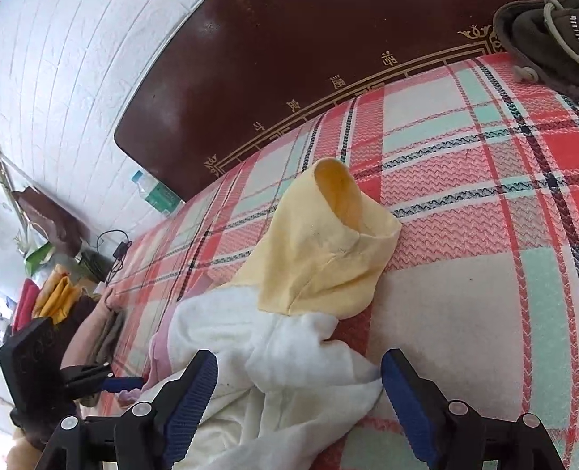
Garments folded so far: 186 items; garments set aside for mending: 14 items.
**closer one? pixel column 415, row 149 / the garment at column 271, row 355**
the garment at column 271, row 355

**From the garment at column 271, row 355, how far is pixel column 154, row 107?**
19.1 inches

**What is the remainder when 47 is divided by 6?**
The remainder is 5

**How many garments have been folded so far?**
So far, 186 garments have been folded.

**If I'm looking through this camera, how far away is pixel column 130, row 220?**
33.2 inches

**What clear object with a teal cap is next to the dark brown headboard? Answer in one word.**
Bottle

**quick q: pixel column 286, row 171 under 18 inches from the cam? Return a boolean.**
true

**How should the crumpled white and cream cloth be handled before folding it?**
Lift it gently by its edges and spread it flat to smooth out the creases.

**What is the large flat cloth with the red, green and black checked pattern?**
A plaid bed sheet

